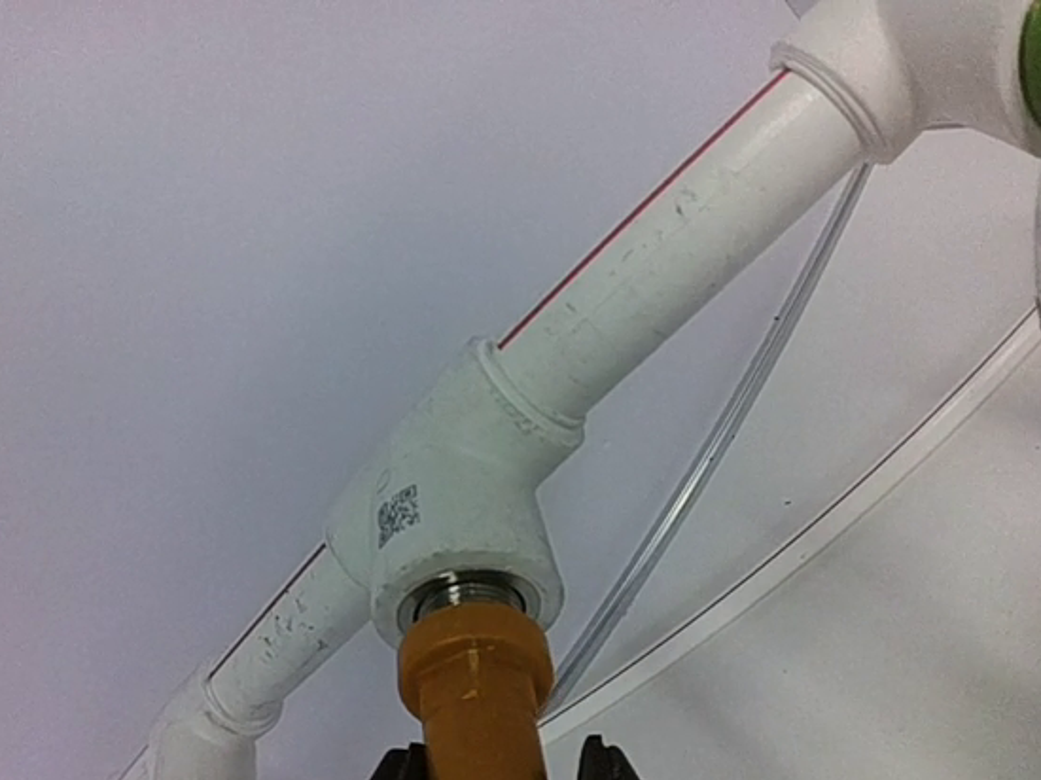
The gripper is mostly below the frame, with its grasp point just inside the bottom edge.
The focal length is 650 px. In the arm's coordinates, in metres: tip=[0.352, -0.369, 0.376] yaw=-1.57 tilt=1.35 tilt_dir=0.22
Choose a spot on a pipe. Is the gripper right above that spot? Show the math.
Pipe: at (786, 146)
Going straight down, the gripper lands at: (514, 769)
Gap right in the picture ≈ 0.086 m
Gap up in the picture ≈ 0.080 m
Picture right, in the arm's axes = (cos(yaw), sin(yaw)) = (cos(-1.57), sin(-1.57)) = (0.001, -1.000)
Picture up, in the arm's axes = (-sin(yaw), cos(yaw)) = (1.000, 0.001)
Move = gap right × picture right + gap up × picture up = 0.086 × (0.001, -1.000) + 0.080 × (1.000, 0.001) = (0.080, -0.086) m
Target = tip + move = (0.352, -0.369) + (0.080, -0.086) = (0.432, -0.455) m
Length of the move = √(0.080² + (-0.086)²) = 0.117 m
Lined up (within 0.02 m)? 0.117 ≥ 0.02, so no
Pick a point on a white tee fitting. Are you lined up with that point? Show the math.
White tee fitting: at (466, 462)
Going straight down, the gripper lands at: (514, 769)
Gap right in the picture ≈ 0.000 m
Gap up in the picture ≈ 0.060 m
Picture right, in the arm's axes = (cos(yaw), sin(yaw)) = (cos(-1.57), sin(-1.57)) = (0.001, -1.000)
Picture up, in the arm's axes = (-sin(yaw), cos(yaw)) = (1.000, 0.001)
Move = gap right × picture right + gap up × picture up = 0.000 × (0.001, -1.000) + 0.060 × (1.000, 0.001) = (0.060, 0.000) m
Target = tip + move = (0.352, -0.369) + (0.060, 0.000) = (0.412, -0.369) m
Length of the move = √(0.060² + 0.000²) = 0.060 m
Lined up (within 0.02 m)? 0.060 ≥ 0.02, so no
